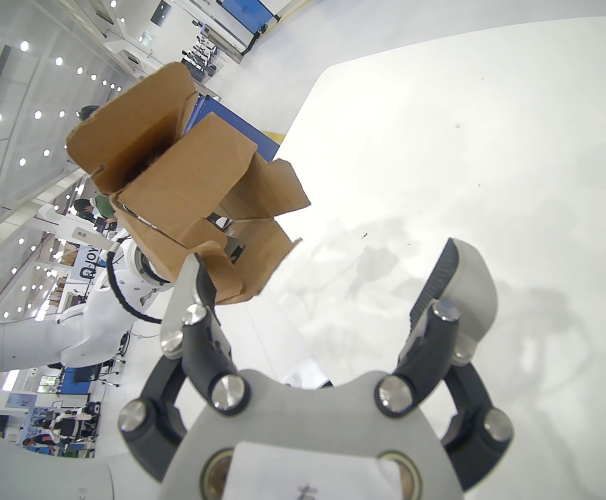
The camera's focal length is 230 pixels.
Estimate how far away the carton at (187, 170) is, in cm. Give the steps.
Physical size ≈ 13.2 cm
Endpoints: (127, 91), (269, 277)
Size in the image = √((269 − 127)² + (277 − 91)²) = 234 px
Depth = focal length × physical size / size in the image = 230 × 13.2 / 234 = 13.0 cm
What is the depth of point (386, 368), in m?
0.28
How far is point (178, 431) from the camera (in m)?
0.06
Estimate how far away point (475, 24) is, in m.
1.15
